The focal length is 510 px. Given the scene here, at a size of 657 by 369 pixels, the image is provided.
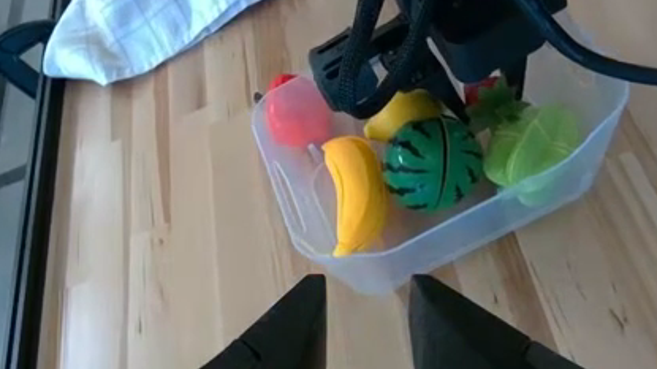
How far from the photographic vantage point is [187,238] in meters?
0.435

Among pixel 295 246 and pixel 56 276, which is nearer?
pixel 295 246

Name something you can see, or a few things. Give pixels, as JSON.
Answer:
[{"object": "clear tupperware", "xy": [421, 246]}]

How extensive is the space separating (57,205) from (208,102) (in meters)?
0.184

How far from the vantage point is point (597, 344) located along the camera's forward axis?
29.1 centimetres

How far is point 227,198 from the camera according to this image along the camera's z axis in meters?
0.440

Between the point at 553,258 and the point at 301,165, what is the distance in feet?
0.628

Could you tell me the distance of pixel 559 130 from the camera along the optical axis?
11.69 inches

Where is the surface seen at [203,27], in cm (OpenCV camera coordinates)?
(-13.0, -16.3, 54.3)

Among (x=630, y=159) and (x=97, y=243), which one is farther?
(x=97, y=243)

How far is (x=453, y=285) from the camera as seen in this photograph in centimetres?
33.7

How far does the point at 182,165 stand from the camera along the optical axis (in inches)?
18.77

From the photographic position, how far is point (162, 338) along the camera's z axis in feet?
1.302

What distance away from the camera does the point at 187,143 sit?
488 mm

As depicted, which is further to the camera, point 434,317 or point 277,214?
point 277,214

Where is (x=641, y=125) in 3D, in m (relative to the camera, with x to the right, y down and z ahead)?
(0.210, -0.039, 0.342)

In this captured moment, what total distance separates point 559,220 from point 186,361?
0.933 ft

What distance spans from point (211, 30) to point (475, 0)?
14.18 inches
